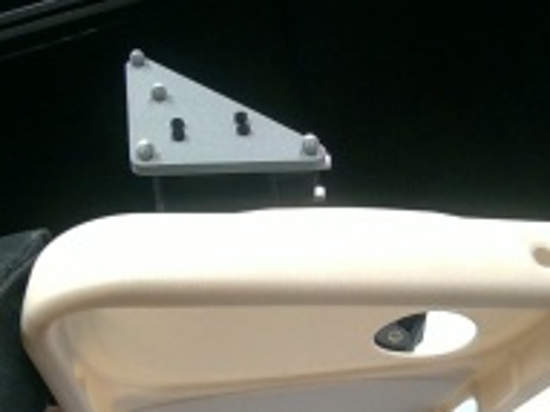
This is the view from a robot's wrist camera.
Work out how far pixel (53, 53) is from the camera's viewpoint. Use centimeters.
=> Pixel (53, 53) sits about 98.6 cm away.
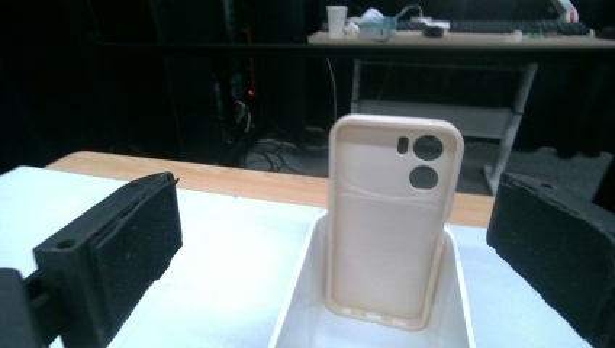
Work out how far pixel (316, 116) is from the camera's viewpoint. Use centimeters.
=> Pixel (316, 116) sits about 195.0 cm away.
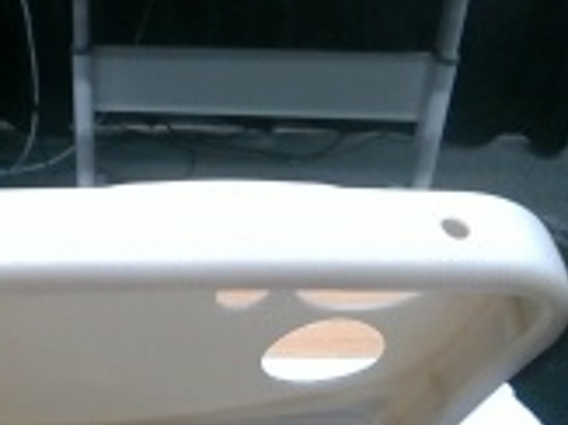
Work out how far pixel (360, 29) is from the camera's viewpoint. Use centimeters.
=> Pixel (360, 29) sits about 179.1 cm away.
